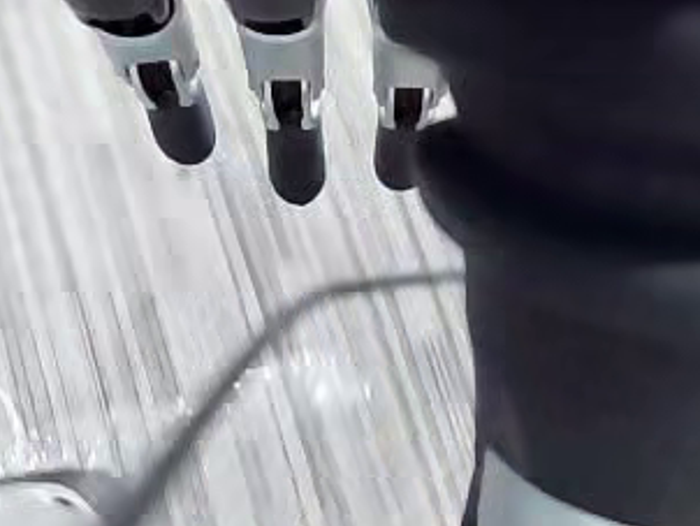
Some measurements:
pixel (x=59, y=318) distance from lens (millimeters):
576
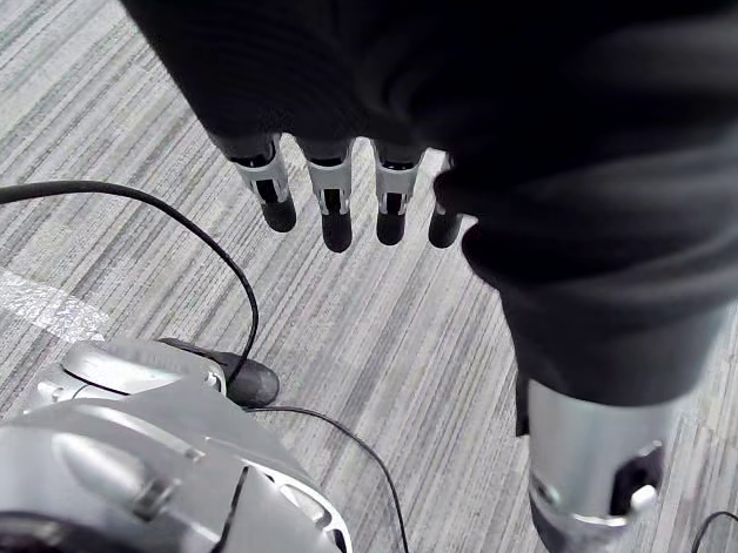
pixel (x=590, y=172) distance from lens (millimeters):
66
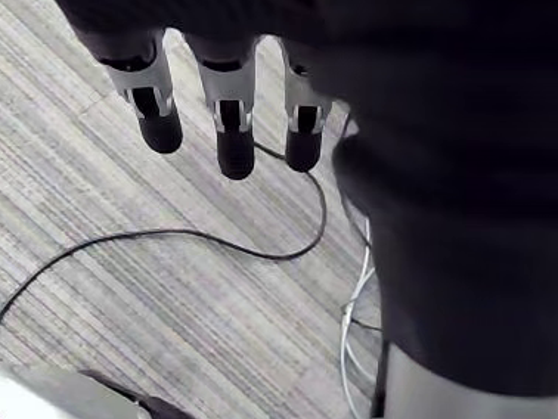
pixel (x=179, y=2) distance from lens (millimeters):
78
